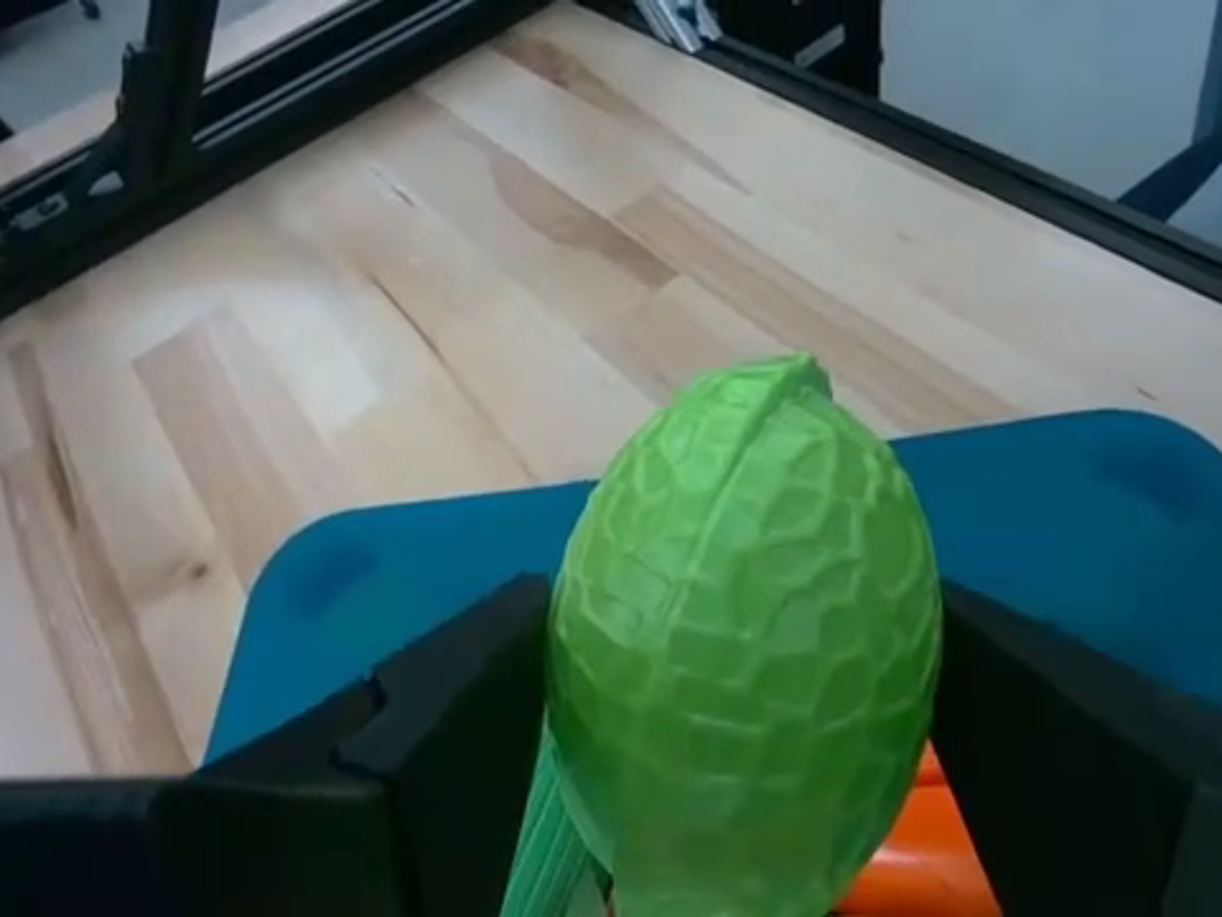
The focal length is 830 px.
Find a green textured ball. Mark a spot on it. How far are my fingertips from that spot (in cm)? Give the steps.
Where the fingertips would meet: at (733, 611), depth ≈ 11.0 cm
Green textured ball: at (747, 627), depth ≈ 8.4 cm
Ahead = object depth - fingertip depth = 8.4 - 11.0 = -2.6 cm
Right of the fingertips ≈ -0.1 cm
Down from the fingertips ≈ -0.3 cm
Straight-line distance = sqrt(ahead^2 + right^2 + down^2) = sqrt((-2.6)^2 + (-0.1)^2 + (-0.3)^2) = 2.6 cm
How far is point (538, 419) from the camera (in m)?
0.272
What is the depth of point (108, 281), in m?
0.373
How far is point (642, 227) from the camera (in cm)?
31.8
